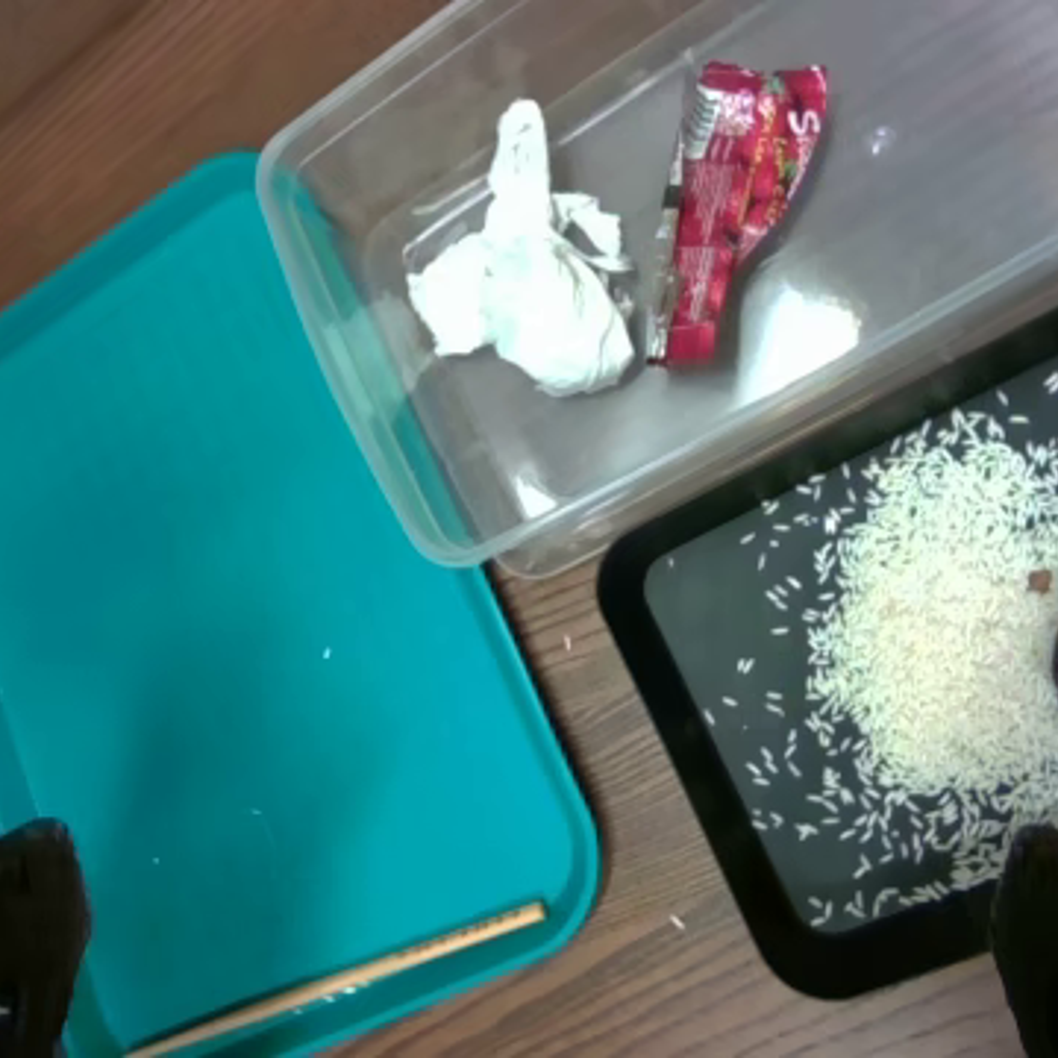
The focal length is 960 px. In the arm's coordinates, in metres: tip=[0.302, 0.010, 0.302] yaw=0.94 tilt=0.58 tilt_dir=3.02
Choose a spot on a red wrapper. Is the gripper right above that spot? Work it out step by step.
Red wrapper: pixel (756, 119)
Spot straight below the gripper: (768, 660)
Offset right in the picture ≈ -0.001 m
Offset up in the picture ≈ 0.216 m
Picture right, in the arm's axes = (cos(yaw), sin(yaw)) = (cos(0.94), sin(0.94)) = (0.590, 0.808)
Picture up, in the arm's axes = (-sin(yaw), cos(yaw)) = (-0.808, 0.590)
Move = offset right × picture right + offset up × picture up = -0.001 × (0.590, 0.808) + 0.216 × (-0.808, 0.590) = (-0.175, 0.127) m
Goal = tip + move = (0.302, 0.010) + (-0.175, 0.127) = (0.127, 0.137) m
Length of the move = √((-0.175)² + 0.127²) = 0.216 m
Lined up (within 0.02 m)? 0.216 ≥ 0.02, so no
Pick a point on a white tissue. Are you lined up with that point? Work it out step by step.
White tissue: pixel (515, 292)
Spot straight below the gripper: (768, 660)
Offset right in the picture ≈ -0.097 m
Offset up in the picture ≈ 0.150 m
Picture right, in the arm's axes = (cos(yaw), sin(yaw)) = (cos(0.94), sin(0.94)) = (0.590, 0.808)
Picture up, in the arm's axes = (-sin(yaw), cos(yaw)) = (-0.808, 0.590)
Move = offset right × picture right + offset up × picture up = -0.097 × (0.590, 0.808) + 0.150 × (-0.808, 0.590) = (-0.178, 0.010) m
Goal = tip + move = (0.302, 0.010) + (-0.178, 0.010) = (0.124, 0.020) m
Length of the move = √((-0.178)² + 0.010²) = 0.178 m
Lined up (within 0.02 m)? 0.178 ≥ 0.02, so no
